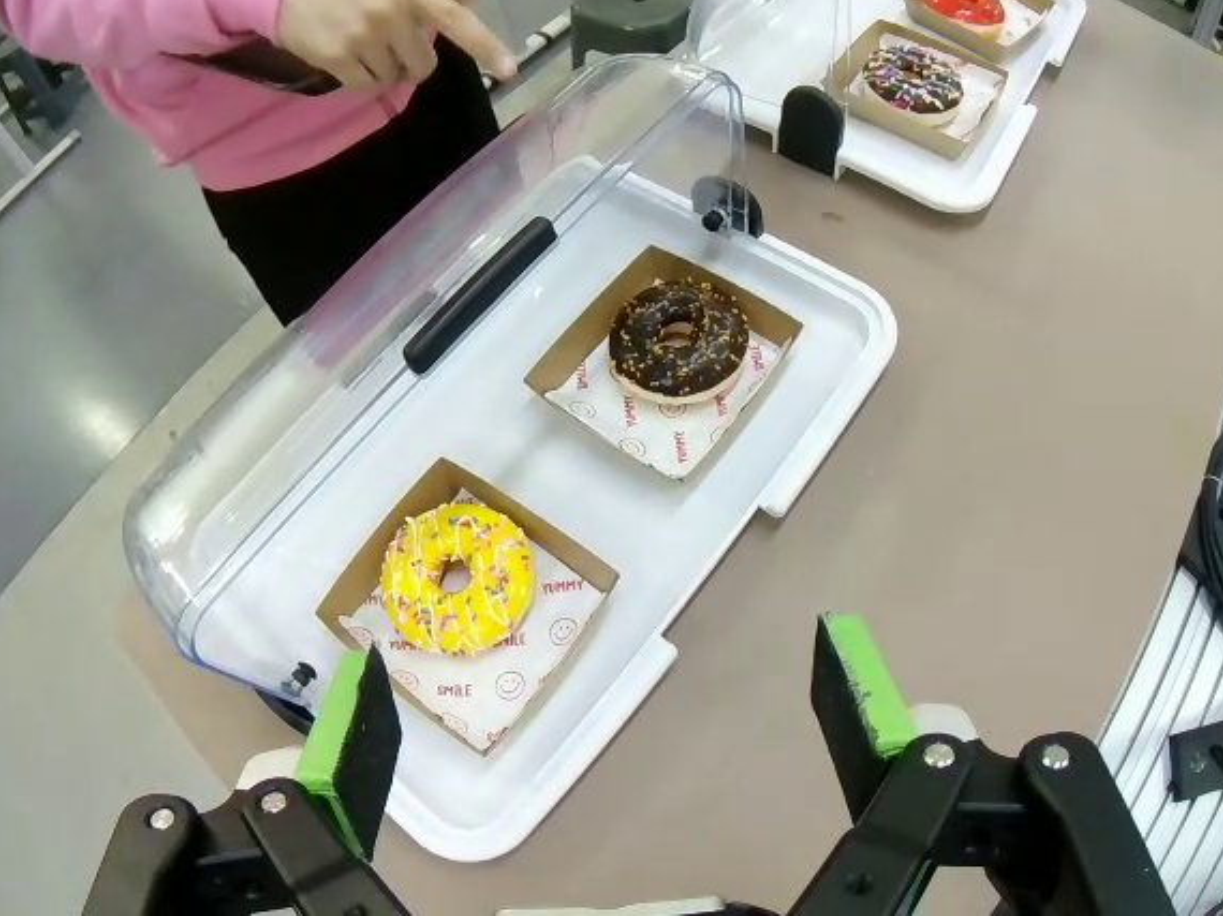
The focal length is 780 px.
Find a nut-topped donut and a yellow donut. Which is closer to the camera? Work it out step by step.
Nut-topped donut: at (679, 335), depth ≈ 52.8 cm
Yellow donut: at (468, 621), depth ≈ 43.5 cm
Depths: 43.5 < 52.8
Answer: yellow donut
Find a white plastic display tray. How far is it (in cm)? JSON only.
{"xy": [468, 807], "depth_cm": 40.2}
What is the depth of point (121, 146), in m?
2.394
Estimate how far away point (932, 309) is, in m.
0.529
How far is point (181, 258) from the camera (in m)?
2.021
